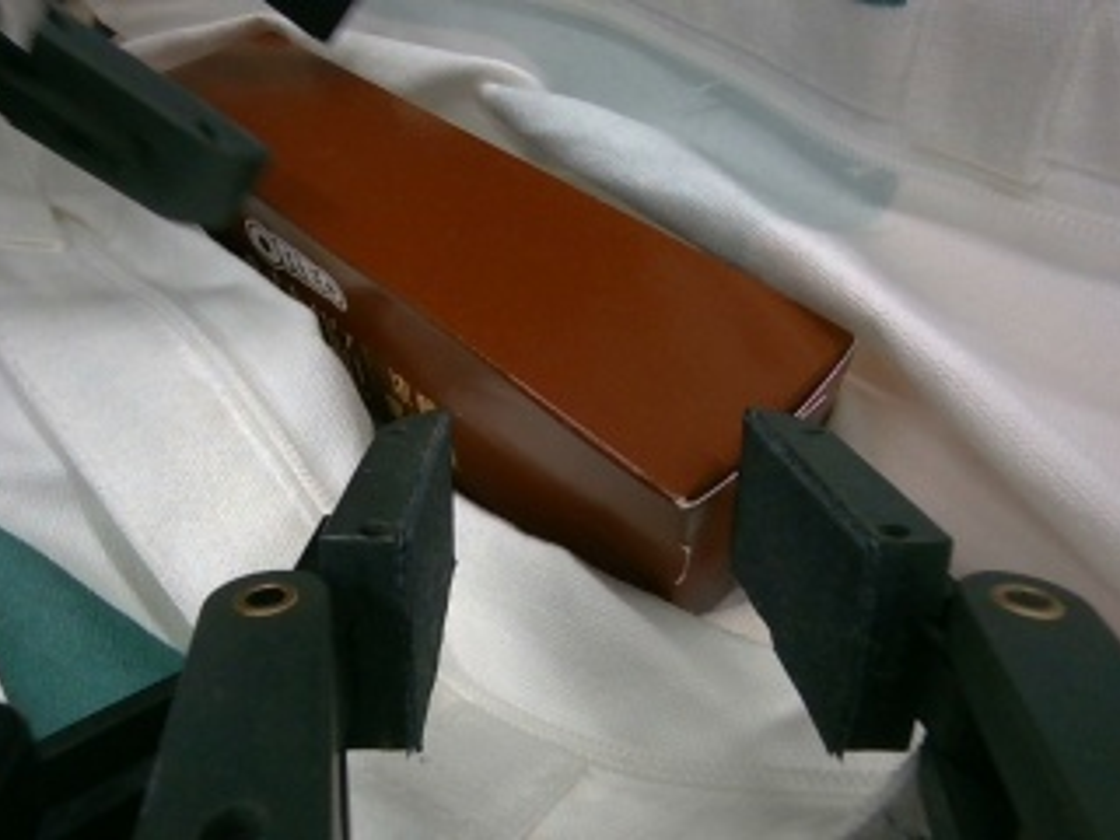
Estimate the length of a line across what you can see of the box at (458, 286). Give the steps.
Physical size ≈ 6.0 cm
Opposite edges: (394, 409), (524, 161)
Size in pixels = sqrt((524 - 394)^2 + (409 - 161)^2) = 280 px
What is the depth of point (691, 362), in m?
0.128
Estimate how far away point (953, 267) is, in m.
0.131
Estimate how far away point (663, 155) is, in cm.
16.2
